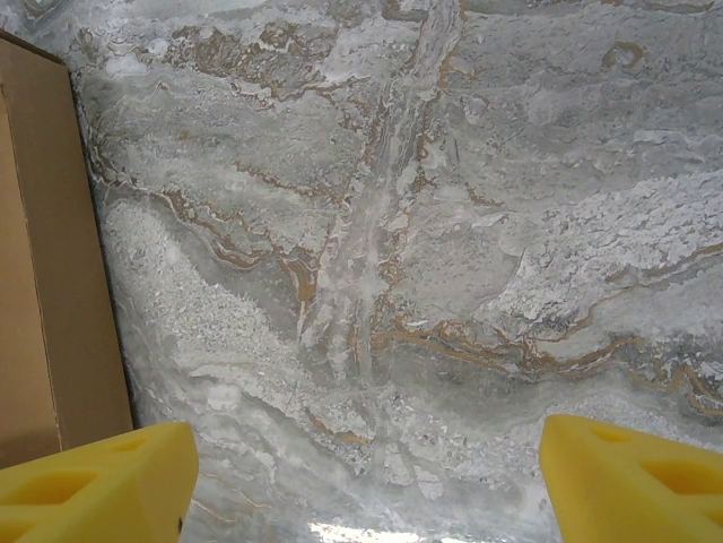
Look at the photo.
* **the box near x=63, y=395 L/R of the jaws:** left
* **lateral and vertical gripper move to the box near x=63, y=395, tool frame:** left 16.6 centimeters and down 9.3 centimeters
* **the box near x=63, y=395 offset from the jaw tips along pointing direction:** 12.1 centimeters
